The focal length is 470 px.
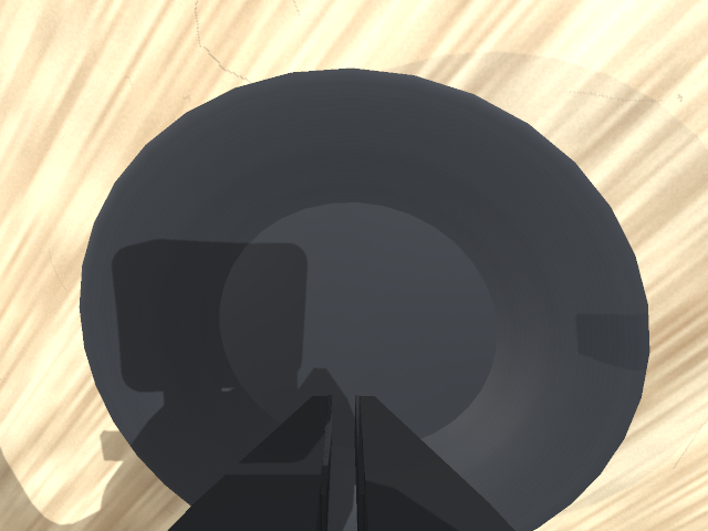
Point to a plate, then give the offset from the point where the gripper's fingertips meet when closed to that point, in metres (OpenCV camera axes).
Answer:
(366,289), offset (0.006, -0.024, 0.041)

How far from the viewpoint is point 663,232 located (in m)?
0.12

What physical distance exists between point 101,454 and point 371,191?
0.14 meters

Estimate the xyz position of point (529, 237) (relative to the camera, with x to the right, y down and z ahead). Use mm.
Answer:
(43, -7, 115)

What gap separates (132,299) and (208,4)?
0.08m

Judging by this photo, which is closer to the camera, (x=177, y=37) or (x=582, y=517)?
(x=177, y=37)

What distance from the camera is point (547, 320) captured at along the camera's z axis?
12.5cm

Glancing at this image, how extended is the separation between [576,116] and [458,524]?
9.9 cm

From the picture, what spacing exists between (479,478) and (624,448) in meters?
0.05

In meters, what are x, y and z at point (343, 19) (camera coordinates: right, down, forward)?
(-0.003, -0.059, 0.114)

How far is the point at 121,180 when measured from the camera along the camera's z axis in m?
0.11

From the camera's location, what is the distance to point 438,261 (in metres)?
0.13

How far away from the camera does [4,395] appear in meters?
0.17

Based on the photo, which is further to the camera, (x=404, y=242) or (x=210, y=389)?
(x=210, y=389)

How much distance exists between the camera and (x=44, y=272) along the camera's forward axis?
0.15m

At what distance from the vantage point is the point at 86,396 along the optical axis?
0.549ft

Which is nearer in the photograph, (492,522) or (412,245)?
(492,522)

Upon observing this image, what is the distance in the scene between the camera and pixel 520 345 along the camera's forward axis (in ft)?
0.43
